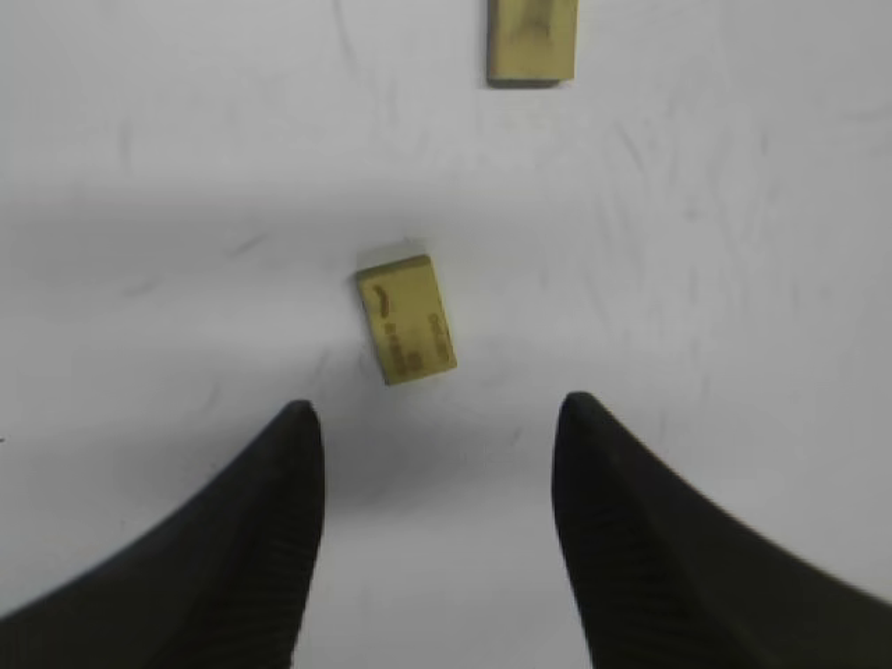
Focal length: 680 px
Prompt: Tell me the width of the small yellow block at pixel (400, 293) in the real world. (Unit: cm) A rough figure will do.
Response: 2 cm

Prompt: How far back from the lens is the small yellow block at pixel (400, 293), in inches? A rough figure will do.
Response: 7 in

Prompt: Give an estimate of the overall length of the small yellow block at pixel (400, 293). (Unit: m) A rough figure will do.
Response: 0.03 m

